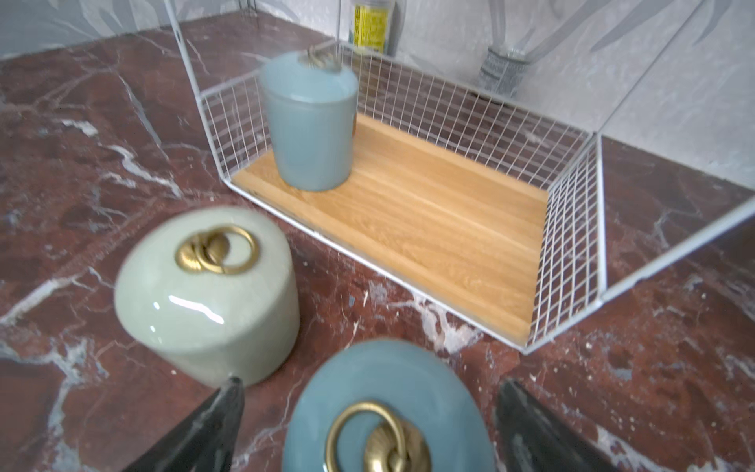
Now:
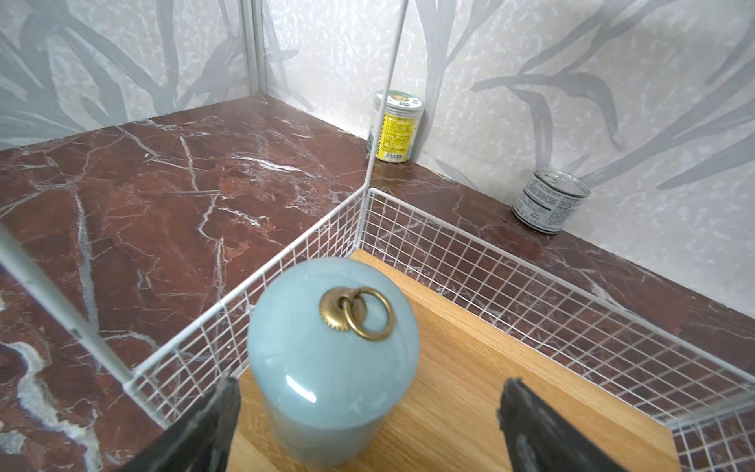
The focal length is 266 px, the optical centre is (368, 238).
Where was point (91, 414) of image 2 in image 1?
[170, 175]
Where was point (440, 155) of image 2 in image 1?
[414, 50]
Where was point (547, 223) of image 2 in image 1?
[498, 92]
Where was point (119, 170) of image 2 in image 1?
[145, 61]
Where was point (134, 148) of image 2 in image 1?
[151, 47]
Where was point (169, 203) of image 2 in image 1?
[189, 81]
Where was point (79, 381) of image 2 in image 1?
[157, 162]
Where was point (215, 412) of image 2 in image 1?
on the gripper
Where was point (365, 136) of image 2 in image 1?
[346, 38]
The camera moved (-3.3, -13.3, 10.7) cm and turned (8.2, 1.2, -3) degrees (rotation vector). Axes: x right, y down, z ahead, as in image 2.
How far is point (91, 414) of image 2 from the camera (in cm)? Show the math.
In image 1: (170, 175)
Lens distortion: small, but non-square pixels can throw off triangulation
Depth ~ 16.3 cm
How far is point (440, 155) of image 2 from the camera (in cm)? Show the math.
In image 1: (414, 50)
Lens distortion: small, but non-square pixels can throw off triangulation
Depth ~ 48.2 cm
